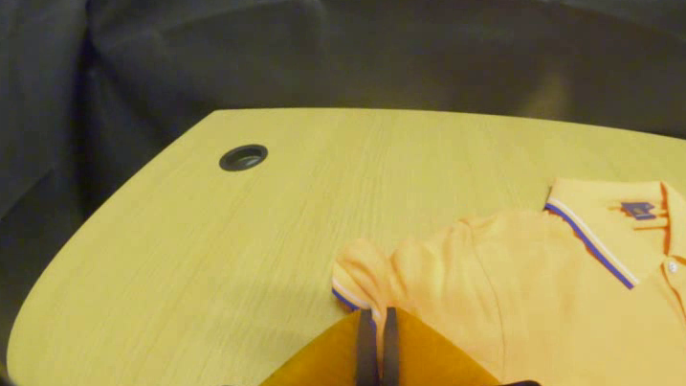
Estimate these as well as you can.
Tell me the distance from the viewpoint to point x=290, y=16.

Roughly 35.5 cm.

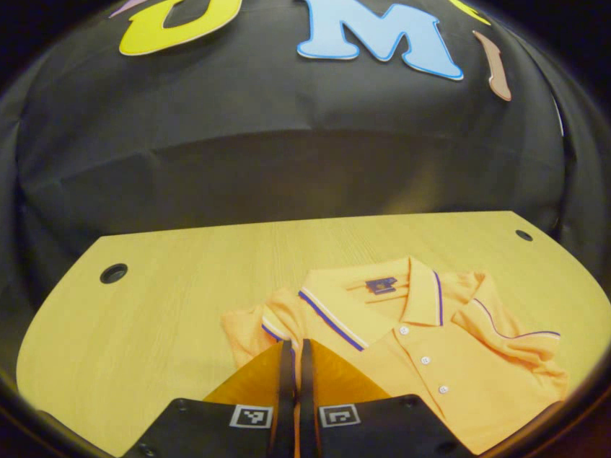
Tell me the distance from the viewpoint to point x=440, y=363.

Roughly 14.9 cm.

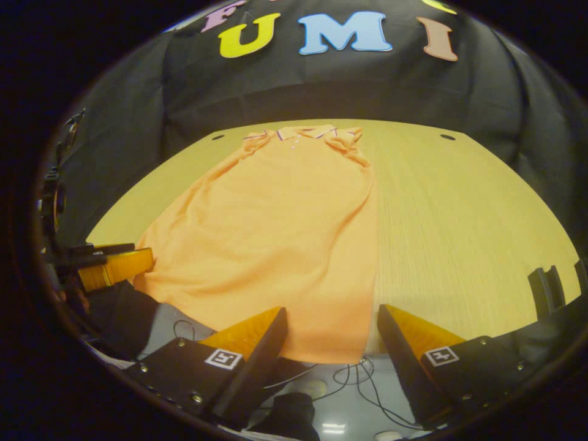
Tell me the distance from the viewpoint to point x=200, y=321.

Roughly 15.2 cm.

